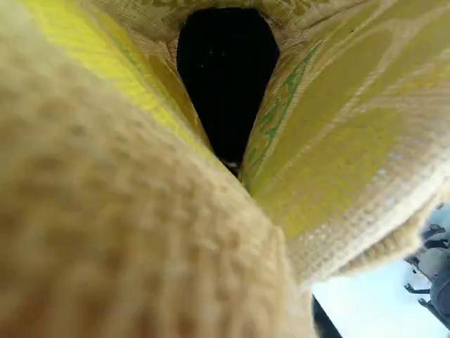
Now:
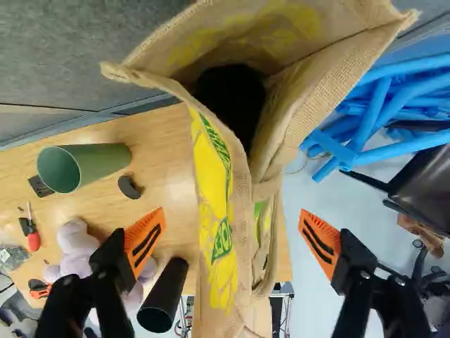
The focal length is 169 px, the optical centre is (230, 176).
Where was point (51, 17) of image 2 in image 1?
out of view
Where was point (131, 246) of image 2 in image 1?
moved
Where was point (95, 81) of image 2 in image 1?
out of view
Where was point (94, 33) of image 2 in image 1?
out of view
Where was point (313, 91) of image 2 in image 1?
moved
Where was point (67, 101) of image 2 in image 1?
out of view
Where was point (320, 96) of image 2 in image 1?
moved
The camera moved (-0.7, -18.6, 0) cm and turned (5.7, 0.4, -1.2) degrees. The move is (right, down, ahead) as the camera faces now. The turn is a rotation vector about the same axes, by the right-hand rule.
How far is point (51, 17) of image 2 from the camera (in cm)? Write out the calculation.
In image 1: out of view, so can't triangulate
Estimated depth ≈ 13.6 cm
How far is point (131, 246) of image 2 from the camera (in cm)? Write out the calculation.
In image 1: it moved, so can't triangulate
Estimated depth ≈ 9.1 cm
